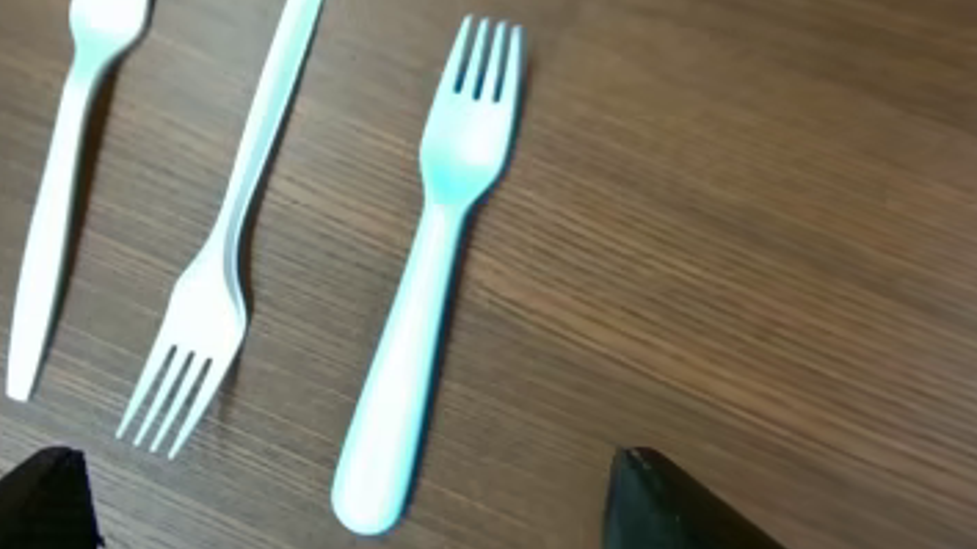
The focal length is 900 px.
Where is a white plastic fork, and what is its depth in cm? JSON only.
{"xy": [470, 131], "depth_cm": 27.3}
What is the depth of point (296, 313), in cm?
28.5
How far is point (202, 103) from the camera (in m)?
0.296
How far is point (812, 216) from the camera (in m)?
0.254
